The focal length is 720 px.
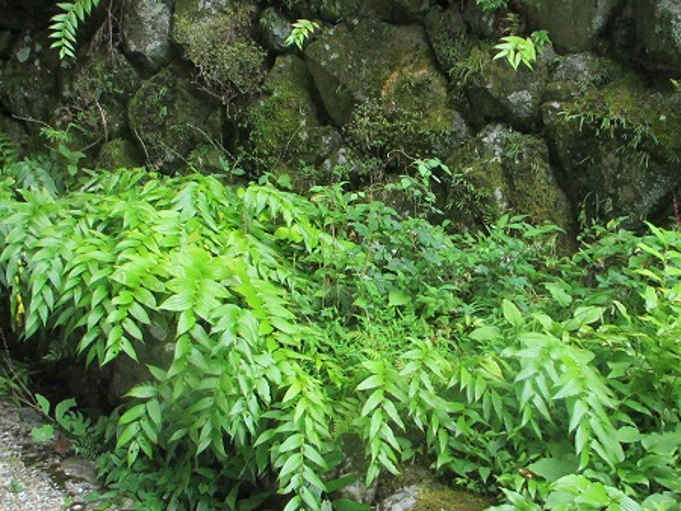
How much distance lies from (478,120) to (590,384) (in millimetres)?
2183

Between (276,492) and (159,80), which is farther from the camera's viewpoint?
(159,80)

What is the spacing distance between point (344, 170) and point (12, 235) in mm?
1863

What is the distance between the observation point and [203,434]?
2702mm

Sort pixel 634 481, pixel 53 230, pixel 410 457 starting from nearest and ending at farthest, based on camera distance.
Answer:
1. pixel 634 481
2. pixel 410 457
3. pixel 53 230

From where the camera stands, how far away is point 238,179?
4.79 m

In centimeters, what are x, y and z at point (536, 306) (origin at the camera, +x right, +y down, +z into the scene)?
(87, 22, 314)

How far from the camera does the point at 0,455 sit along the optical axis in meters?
3.51

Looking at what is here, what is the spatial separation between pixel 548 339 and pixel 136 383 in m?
2.05

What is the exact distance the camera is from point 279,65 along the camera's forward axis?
4.73 meters

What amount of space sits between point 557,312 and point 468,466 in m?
0.89

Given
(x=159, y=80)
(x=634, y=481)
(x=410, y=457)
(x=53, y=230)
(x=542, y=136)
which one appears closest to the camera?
(x=634, y=481)

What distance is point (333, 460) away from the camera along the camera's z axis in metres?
2.77

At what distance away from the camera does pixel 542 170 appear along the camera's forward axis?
3929mm

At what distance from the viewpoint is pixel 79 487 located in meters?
3.32

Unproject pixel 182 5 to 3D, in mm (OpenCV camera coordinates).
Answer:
(-1103, -1752, 5005)

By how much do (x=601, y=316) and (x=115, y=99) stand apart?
387 cm

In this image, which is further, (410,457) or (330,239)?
(330,239)

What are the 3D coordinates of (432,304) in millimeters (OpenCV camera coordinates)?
(413, 220, 3212)

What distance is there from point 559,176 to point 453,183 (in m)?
0.59

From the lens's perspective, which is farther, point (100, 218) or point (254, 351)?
point (100, 218)

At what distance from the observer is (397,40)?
14.4ft

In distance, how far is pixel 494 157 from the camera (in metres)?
4.03
